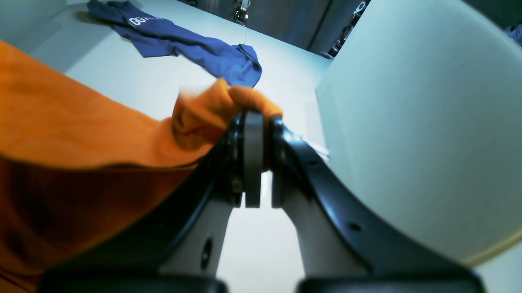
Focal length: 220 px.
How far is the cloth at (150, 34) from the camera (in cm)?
54.5
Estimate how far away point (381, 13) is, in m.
0.49
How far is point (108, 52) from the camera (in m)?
0.52
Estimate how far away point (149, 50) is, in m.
0.55
